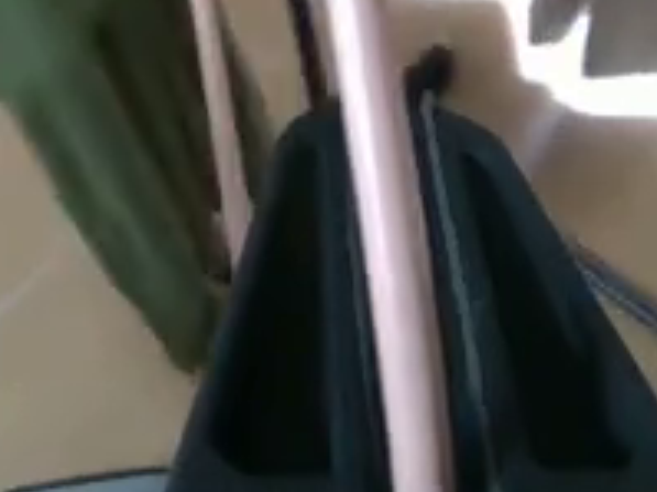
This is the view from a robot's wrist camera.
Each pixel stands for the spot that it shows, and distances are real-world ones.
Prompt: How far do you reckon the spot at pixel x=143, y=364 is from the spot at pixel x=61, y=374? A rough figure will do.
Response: A string stretched from the spot at pixel x=143, y=364 to the spot at pixel x=61, y=374 would measure 4in.

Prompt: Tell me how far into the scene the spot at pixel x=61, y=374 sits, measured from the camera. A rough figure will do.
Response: The z-distance from the camera to the spot at pixel x=61, y=374 is 45in.

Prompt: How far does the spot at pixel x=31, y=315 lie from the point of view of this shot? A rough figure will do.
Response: The camera's distance to the spot at pixel x=31, y=315 comes out to 47in.

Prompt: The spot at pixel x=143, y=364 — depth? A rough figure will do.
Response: The depth of the spot at pixel x=143, y=364 is 45in.

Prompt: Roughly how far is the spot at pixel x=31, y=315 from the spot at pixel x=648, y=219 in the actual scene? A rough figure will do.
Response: The estimated distance from the spot at pixel x=648, y=219 to the spot at pixel x=31, y=315 is 26in.

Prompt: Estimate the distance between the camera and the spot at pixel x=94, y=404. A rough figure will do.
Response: The spot at pixel x=94, y=404 appears at a camera distance of 45in.

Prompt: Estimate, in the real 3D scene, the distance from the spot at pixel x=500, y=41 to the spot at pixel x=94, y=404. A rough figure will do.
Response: From the spot at pixel x=500, y=41 to the spot at pixel x=94, y=404 it is 23in.

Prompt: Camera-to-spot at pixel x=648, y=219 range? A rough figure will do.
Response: Measured from the camera, the spot at pixel x=648, y=219 is 43in away.

